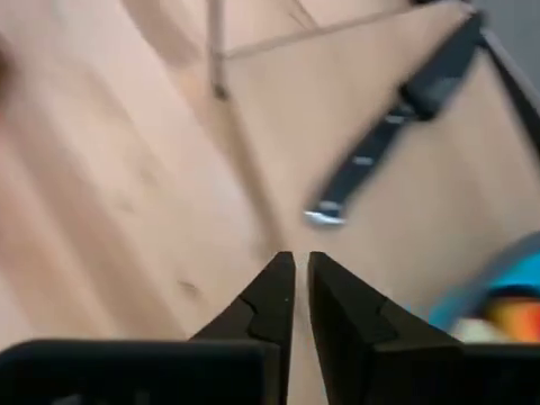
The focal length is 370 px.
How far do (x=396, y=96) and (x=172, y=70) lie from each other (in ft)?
0.57

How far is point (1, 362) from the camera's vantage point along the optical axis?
35mm

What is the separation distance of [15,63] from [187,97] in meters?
0.13

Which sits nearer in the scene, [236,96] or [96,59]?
[236,96]

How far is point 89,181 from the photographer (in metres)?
0.27

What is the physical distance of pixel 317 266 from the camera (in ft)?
0.30

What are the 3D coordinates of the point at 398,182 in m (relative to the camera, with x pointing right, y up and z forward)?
(0.087, 0.013, 0.248)

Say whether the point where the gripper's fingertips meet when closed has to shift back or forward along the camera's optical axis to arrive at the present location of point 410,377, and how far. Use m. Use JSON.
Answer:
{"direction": "back", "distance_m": 0.063}

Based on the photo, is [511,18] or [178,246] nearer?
[178,246]

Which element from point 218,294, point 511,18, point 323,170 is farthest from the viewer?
point 511,18

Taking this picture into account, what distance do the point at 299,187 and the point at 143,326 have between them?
5.81 inches

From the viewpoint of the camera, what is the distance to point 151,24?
296 mm

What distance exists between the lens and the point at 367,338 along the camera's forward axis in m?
0.06

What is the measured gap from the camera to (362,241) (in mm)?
238

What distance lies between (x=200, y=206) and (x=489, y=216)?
8.14 inches

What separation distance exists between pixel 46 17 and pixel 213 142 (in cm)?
16.5

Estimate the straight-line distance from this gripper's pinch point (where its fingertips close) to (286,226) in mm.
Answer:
126

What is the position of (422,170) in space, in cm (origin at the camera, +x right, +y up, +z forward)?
(10.5, 2.2, 25.2)

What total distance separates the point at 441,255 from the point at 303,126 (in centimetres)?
12.7

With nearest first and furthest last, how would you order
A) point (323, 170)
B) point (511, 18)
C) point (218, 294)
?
point (323, 170)
point (218, 294)
point (511, 18)

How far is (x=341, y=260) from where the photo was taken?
23.4cm

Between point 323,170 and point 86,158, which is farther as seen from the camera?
point 86,158

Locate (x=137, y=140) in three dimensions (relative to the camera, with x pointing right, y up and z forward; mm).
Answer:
(-101, 48, 278)

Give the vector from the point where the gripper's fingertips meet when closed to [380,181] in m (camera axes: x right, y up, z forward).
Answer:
(0.065, 0.033, 0.137)

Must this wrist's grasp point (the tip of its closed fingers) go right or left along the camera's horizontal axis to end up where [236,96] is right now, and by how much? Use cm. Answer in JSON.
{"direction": "left", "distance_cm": 3.2}

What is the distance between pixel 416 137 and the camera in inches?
10.01

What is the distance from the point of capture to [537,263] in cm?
20.0
